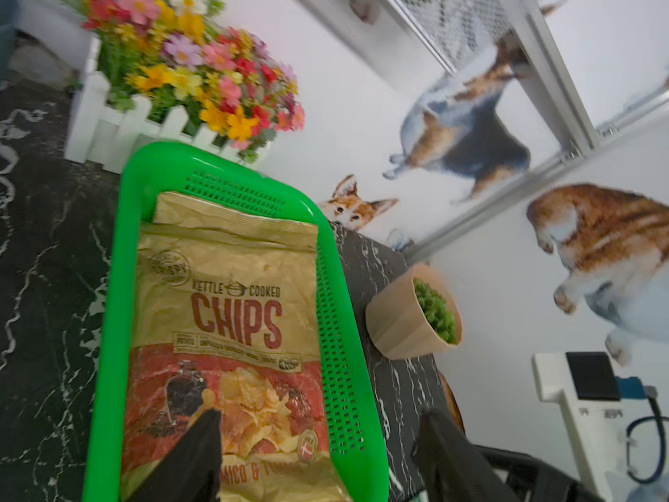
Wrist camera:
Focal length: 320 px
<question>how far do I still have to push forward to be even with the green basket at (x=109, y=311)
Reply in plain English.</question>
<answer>For the fingertips to be even with the green basket at (x=109, y=311), the arm must advance 12.7 cm.</answer>
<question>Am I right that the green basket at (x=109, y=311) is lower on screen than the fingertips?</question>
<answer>No.</answer>
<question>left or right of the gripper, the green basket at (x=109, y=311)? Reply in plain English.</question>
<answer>Relative to the end effector, the green basket at (x=109, y=311) falls on the left.</answer>
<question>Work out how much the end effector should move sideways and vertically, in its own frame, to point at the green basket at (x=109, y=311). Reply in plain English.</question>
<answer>The in-plane displacement from the gripper axis to the green basket at (x=109, y=311) amounts to 15.8 cm left and 5.9 cm down.</answer>
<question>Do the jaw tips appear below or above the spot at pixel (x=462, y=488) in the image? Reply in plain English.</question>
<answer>The jaw tips appear above the spot at pixel (x=462, y=488) in the image.</answer>
